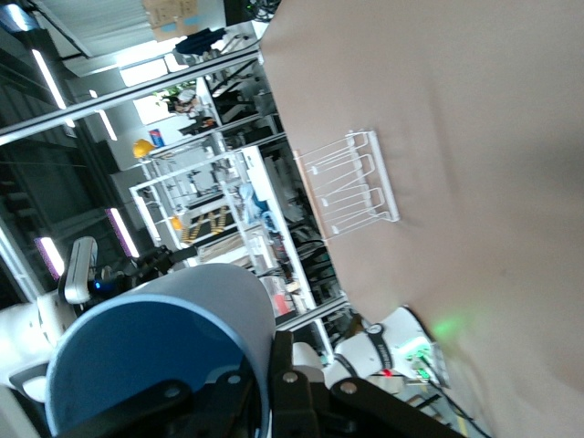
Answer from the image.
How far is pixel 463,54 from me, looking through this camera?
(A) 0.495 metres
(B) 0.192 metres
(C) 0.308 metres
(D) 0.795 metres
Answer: A
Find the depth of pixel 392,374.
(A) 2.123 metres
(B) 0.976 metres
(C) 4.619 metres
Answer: B
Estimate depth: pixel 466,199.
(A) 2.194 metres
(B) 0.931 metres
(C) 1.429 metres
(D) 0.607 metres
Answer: D
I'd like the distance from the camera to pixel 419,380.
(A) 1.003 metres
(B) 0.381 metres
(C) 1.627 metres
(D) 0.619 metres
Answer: A
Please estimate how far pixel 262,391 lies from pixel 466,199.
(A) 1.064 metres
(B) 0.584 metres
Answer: B
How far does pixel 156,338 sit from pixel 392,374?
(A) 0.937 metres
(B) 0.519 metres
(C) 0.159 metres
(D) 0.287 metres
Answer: A
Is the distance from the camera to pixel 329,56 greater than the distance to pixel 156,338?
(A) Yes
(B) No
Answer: A
